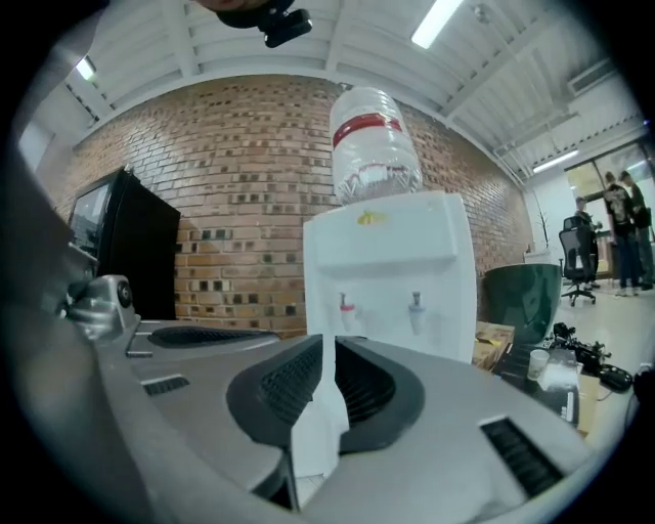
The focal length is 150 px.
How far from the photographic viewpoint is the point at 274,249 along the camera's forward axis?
666mm

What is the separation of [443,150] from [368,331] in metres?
1.756

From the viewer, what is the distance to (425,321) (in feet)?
0.703

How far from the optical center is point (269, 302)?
636 mm

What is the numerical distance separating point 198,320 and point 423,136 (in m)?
2.048

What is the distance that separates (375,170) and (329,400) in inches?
19.44

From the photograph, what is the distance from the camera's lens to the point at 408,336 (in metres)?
0.225

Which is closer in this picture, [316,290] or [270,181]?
[316,290]

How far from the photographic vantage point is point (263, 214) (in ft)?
2.198

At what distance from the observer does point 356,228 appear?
0.247 m

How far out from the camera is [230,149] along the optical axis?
0.658 m

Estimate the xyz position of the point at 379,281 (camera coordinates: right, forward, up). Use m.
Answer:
(0.087, 0.255, -0.041)

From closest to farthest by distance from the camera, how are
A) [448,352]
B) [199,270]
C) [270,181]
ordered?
1. [448,352]
2. [199,270]
3. [270,181]

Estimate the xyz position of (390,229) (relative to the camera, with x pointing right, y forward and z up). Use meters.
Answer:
(0.094, 0.222, 0.043)

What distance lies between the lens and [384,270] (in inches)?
9.77

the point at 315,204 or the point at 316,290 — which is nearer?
the point at 316,290

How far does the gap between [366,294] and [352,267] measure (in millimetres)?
57

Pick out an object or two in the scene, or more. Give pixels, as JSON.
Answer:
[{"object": "green bin", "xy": [523, 296]}, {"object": "cup", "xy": [538, 360]}]
